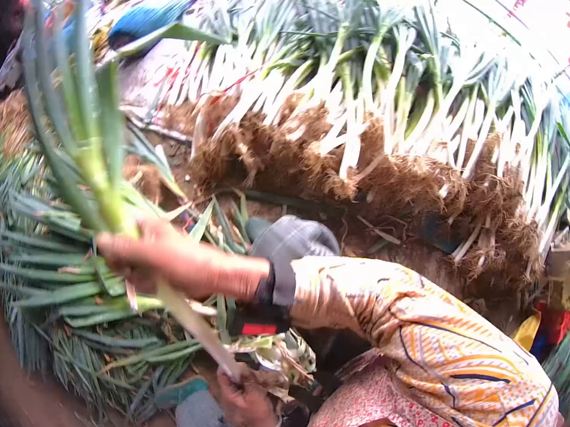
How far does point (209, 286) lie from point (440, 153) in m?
0.70

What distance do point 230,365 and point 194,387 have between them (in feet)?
1.72

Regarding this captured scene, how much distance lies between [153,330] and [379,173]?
0.89 m

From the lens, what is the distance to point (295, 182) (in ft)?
2.48

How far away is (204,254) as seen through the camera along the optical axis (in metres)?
0.20

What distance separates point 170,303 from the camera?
211 mm

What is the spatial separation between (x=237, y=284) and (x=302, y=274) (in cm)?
6.4

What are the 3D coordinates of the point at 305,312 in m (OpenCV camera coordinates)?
(0.022, 0.103, 0.230)

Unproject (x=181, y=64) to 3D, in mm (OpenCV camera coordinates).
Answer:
(-500, -725, 888)

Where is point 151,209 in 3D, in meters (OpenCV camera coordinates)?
(-0.408, -0.011, 0.634)

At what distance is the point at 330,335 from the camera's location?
311 mm

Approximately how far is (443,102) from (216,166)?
805 millimetres

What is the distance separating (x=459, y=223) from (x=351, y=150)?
1.729 feet

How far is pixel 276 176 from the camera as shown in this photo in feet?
2.51

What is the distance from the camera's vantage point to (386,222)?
73.3cm

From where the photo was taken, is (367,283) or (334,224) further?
(334,224)

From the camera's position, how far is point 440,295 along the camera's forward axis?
20.7 cm

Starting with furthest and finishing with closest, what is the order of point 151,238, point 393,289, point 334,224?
point 334,224 → point 393,289 → point 151,238

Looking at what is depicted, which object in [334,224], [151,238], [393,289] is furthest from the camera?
[334,224]

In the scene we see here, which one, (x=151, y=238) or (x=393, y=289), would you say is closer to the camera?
(x=151, y=238)

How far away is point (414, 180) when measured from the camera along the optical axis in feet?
1.97

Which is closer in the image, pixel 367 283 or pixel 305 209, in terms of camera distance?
pixel 367 283

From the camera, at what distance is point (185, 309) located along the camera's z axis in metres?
0.23
